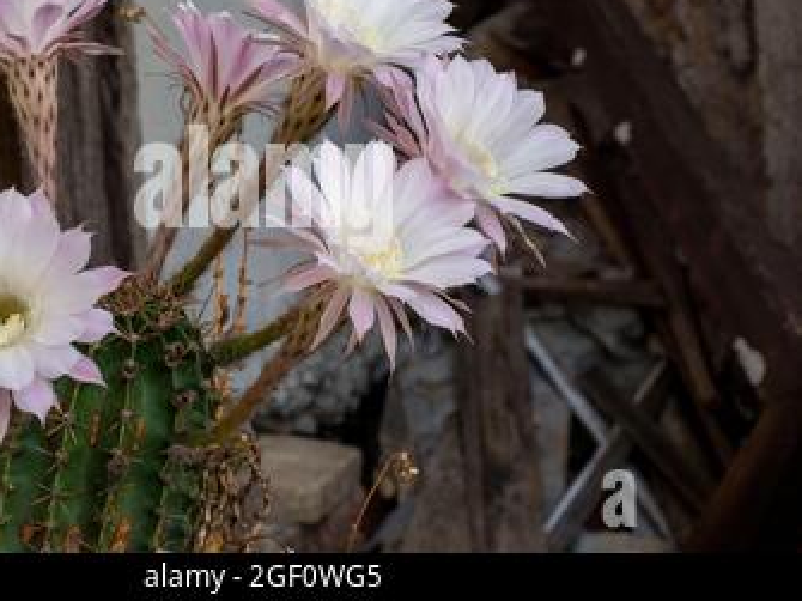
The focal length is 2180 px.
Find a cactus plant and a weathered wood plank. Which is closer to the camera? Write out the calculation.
Cactus plant: at (104, 446), depth ≈ 88.1 cm
Weathered wood plank: at (499, 429), depth ≈ 226.4 cm
Compare the depths: 88.1 < 226.4
Closer: cactus plant
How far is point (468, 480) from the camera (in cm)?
227.0
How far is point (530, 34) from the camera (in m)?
2.369
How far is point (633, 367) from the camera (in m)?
2.327
